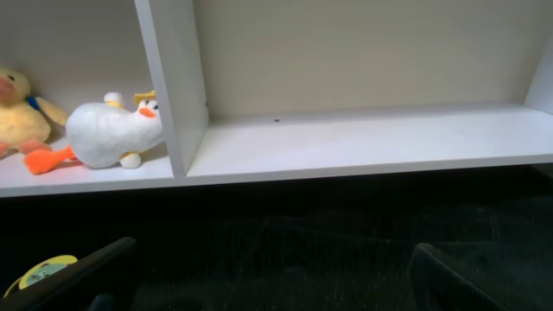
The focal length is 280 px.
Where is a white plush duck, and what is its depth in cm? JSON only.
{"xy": [112, 133], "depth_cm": 31.5}
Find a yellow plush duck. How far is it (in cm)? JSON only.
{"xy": [26, 129], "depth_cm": 38.1}
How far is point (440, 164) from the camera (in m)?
0.328
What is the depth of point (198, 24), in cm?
41.1
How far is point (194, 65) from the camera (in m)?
0.388
